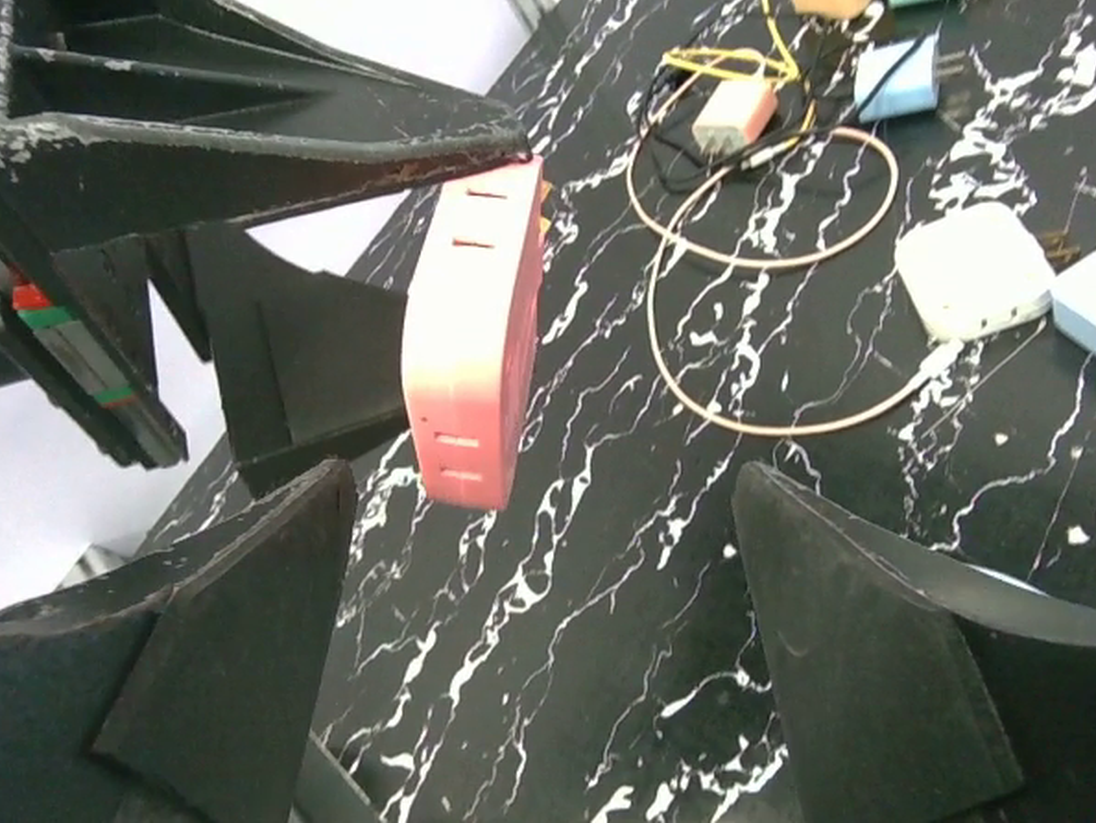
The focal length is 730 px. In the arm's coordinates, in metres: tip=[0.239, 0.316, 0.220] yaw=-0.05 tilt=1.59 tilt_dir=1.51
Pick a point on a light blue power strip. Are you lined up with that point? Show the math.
Light blue power strip: at (1095, 288)
Where the gripper would land if lowered straight down: (542, 482)
Error right in the picture ≈ 0.158 m
Error up in the picture ≈ 0.139 m
Picture right, in the arm's axes = (cos(yaw), sin(yaw)) = (cos(-0.05), sin(-0.05)) = (0.999, -0.050)
Picture up, in the arm's axes = (-sin(yaw), cos(yaw)) = (0.050, 0.999)
Move = error right * picture right + error up * picture up = 0.158 * (0.999, -0.050) + 0.139 * (0.050, 0.999) = (0.165, 0.131) m
Goal = tip + move = (0.239, 0.316) + (0.165, 0.131) = (0.404, 0.447) m
Length of the move = sqrt(0.165^2 + 0.131^2) = 0.211 m
Lined up (within 0.02 m)? 0.211 >= 0.02, so no
